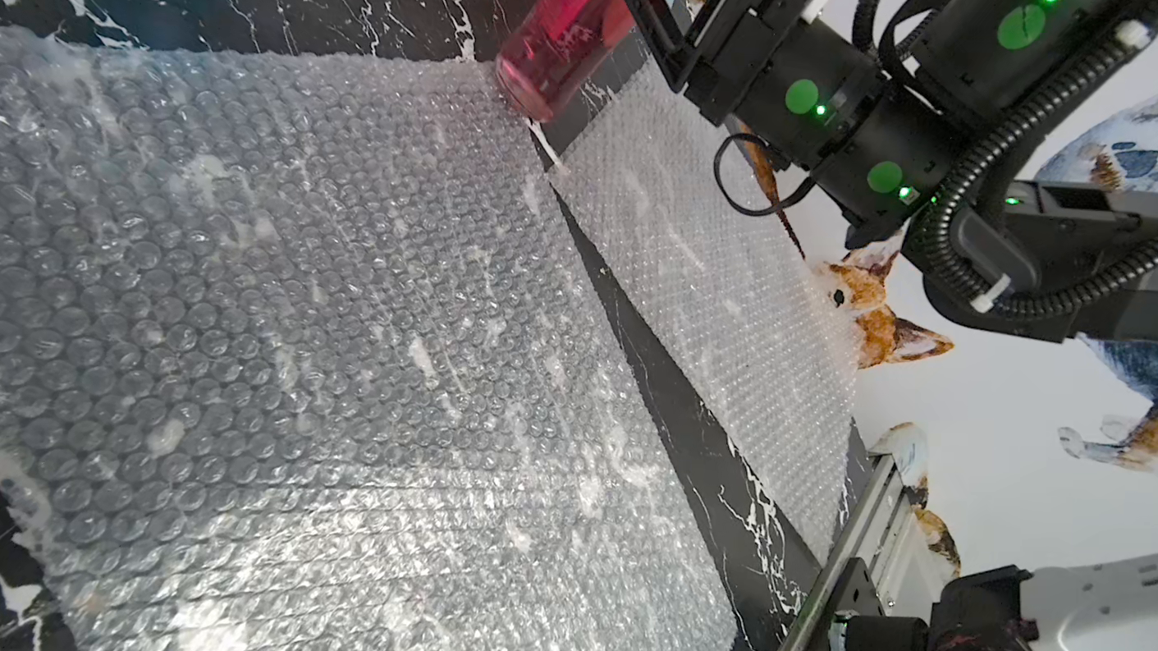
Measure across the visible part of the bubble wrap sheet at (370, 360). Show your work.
Physical size ≈ 29.7 cm
Edges: (21, 520), (581, 265)
Apparent size = √((581 - 21)² + (520 - 265)²) = 615 px
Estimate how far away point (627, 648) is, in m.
0.318
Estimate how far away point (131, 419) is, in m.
0.192
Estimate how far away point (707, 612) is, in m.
0.372
